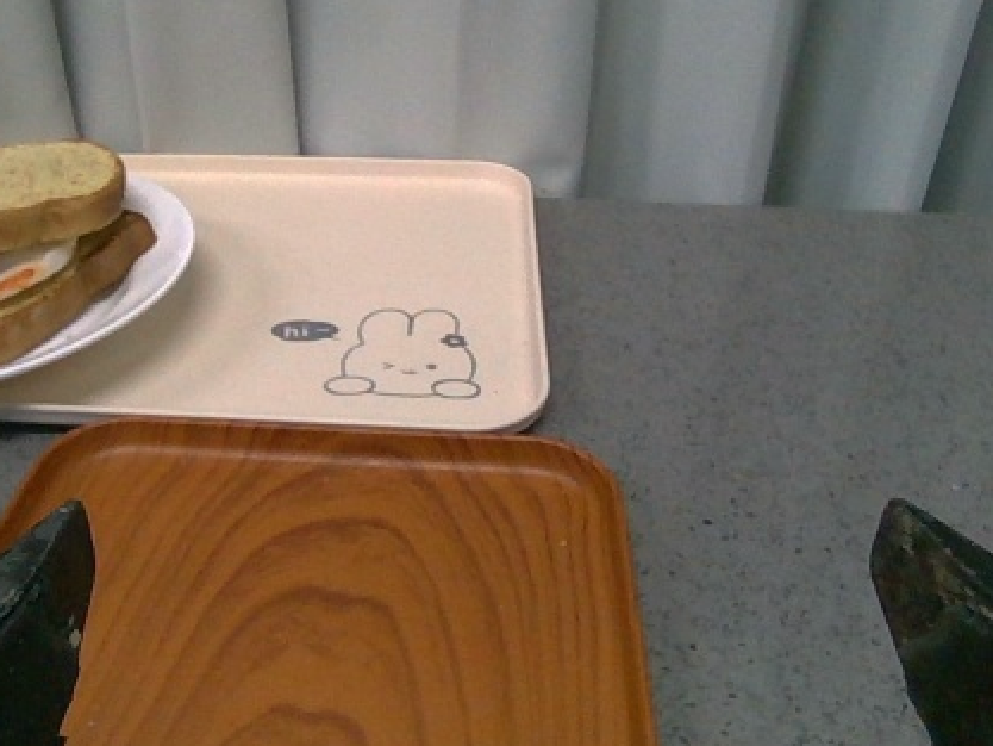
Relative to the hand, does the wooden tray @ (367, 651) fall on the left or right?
Left.
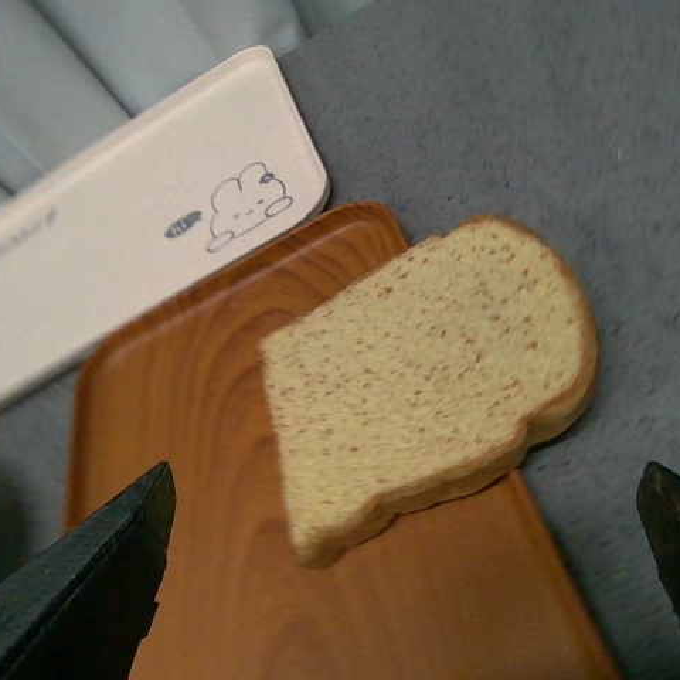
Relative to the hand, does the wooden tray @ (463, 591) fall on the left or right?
Right.
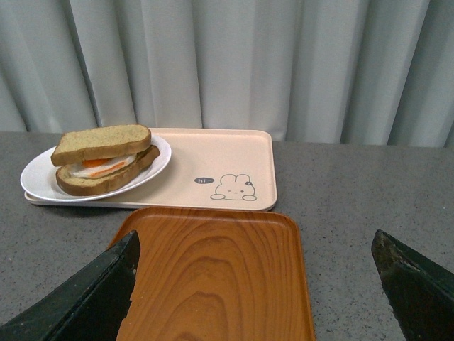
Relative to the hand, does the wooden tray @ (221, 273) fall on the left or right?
Left.
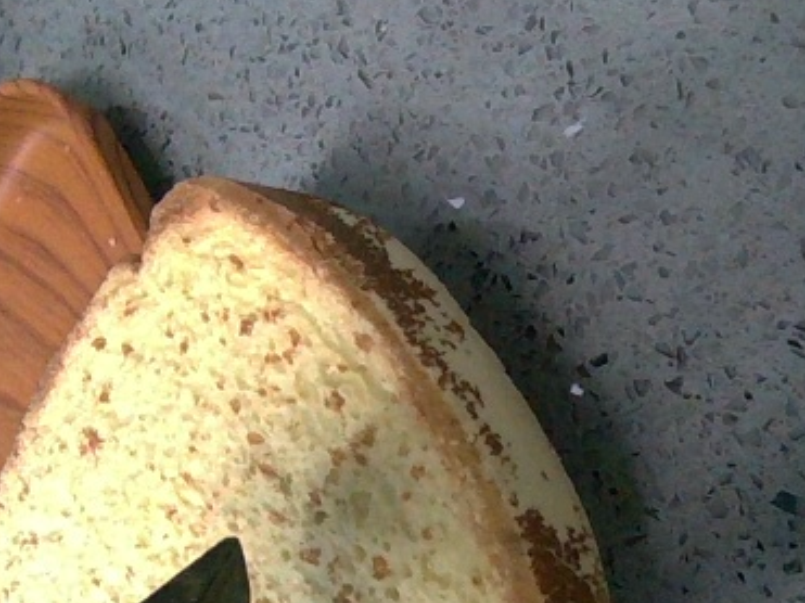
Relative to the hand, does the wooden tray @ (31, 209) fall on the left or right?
Left.
